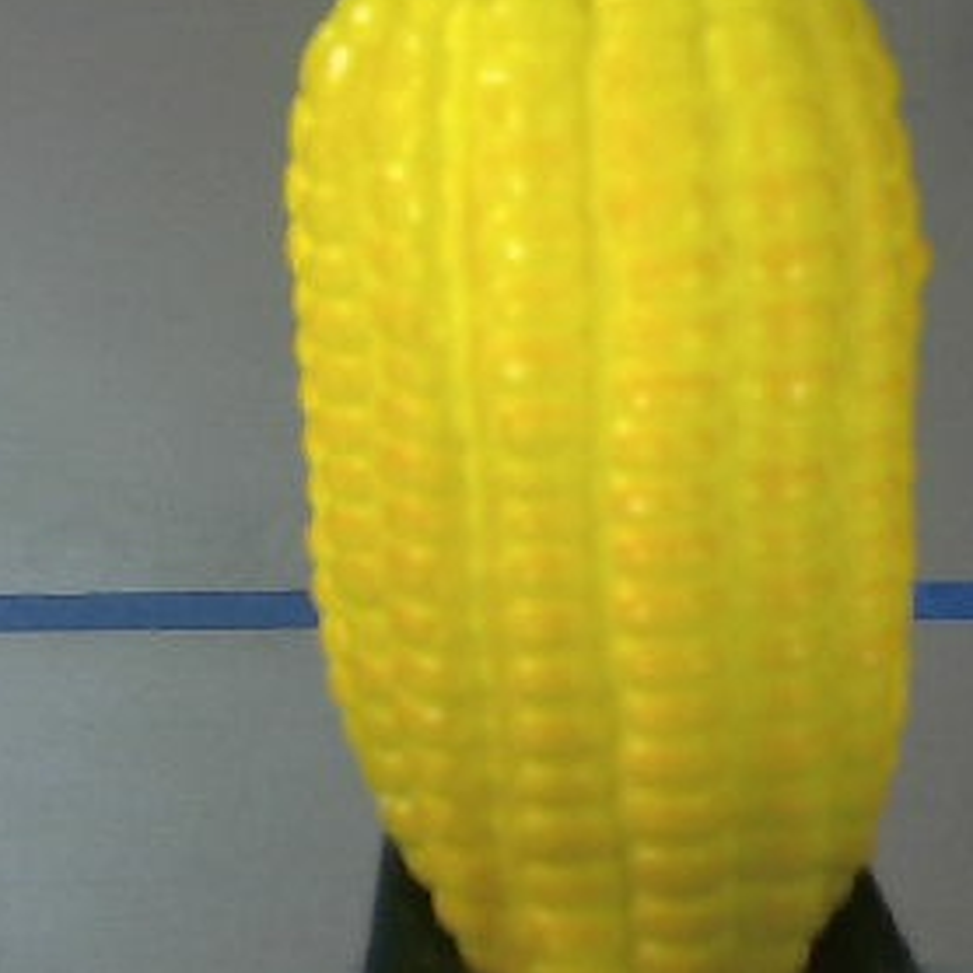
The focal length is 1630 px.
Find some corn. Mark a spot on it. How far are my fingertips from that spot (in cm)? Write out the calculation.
Where the fingertips would meet: at (614, 906), depth ≈ 16.0 cm
Corn: at (614, 260), depth ≈ 12.0 cm
Forward = object depth - fingertip depth = 12.0 - 16.0 = -4.0 cm
Right of the fingertips ≈ -0.3 cm
Down from the fingertips ≈ -6.2 cm
Distance = √(forward² + right² + down²) = √((-4.0)² + (-0.3)² + (-6.2)²) = 7.4 cm
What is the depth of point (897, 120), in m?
0.129
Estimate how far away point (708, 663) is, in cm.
12.3
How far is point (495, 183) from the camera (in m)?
0.120
